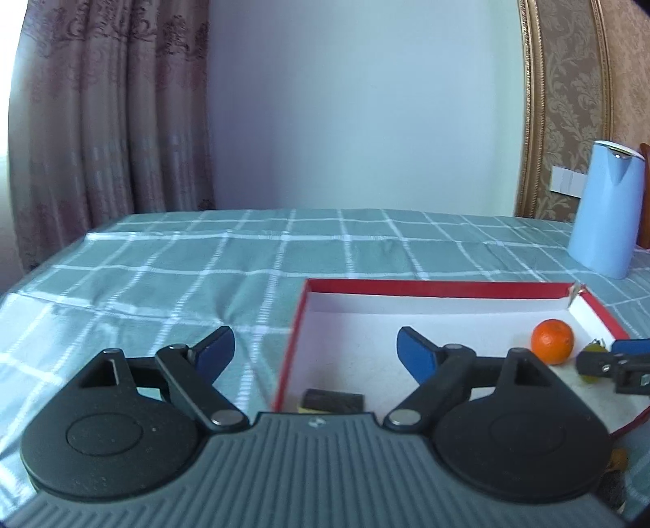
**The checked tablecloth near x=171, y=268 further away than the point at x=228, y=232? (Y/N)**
N.

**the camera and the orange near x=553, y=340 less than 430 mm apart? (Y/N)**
Y.

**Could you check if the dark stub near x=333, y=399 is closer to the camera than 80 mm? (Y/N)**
N.

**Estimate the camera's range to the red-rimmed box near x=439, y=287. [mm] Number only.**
273

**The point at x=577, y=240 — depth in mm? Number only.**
410

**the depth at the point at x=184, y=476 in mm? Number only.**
40

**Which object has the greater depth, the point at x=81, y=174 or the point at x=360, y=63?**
point at x=360, y=63

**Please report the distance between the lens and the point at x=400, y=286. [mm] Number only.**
276

